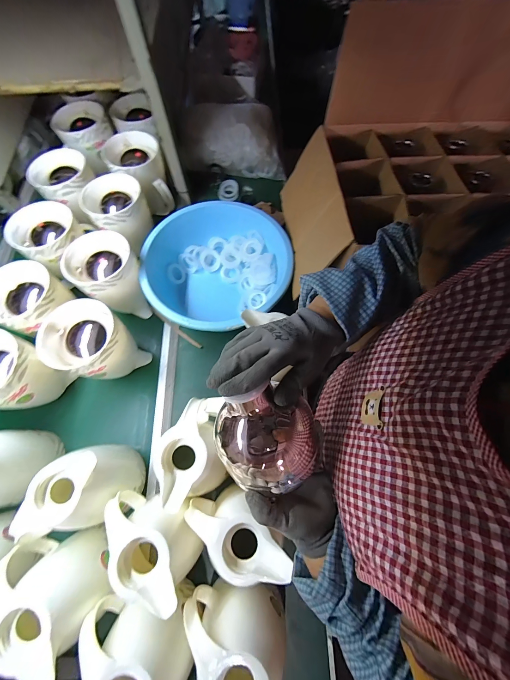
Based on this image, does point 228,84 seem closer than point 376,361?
No

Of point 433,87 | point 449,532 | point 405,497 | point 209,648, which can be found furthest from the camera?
point 433,87

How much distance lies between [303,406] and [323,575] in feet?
0.58

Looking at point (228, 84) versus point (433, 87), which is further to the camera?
point (228, 84)

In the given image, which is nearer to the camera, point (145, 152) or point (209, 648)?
point (209, 648)

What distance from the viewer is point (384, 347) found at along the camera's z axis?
1.052 ft

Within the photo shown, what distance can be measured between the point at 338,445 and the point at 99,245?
0.67 meters

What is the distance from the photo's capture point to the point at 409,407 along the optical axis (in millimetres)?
238

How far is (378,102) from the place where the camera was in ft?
2.47

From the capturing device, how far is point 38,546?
19.57 inches

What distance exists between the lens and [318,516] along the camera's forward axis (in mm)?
322

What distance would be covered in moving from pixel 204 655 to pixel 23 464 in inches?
17.26

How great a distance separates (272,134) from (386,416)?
1010 millimetres

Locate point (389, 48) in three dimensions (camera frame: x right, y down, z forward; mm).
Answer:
(294, -635, 591)

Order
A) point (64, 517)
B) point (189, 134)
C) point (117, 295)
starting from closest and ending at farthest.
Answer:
point (64, 517), point (117, 295), point (189, 134)

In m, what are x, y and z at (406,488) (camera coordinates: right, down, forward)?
(0.131, 0.129, 0.234)

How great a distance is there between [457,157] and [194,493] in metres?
0.92

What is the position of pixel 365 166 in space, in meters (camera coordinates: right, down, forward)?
(0.255, -0.401, 0.624)

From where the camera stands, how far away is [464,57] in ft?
2.12

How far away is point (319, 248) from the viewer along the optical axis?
0.62 meters

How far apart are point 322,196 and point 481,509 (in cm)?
62.8

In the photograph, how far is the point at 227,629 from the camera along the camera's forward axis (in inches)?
15.46

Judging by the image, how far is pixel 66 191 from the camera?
72.2 centimetres
